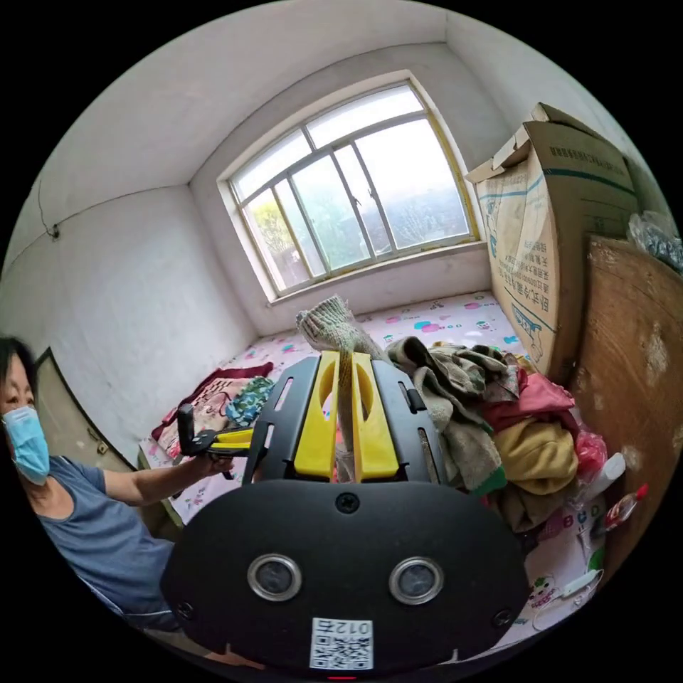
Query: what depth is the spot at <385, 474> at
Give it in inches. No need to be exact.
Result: 2 inches
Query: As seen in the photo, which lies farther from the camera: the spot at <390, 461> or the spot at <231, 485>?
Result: the spot at <231, 485>
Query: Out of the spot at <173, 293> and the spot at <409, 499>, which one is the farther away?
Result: the spot at <173, 293>
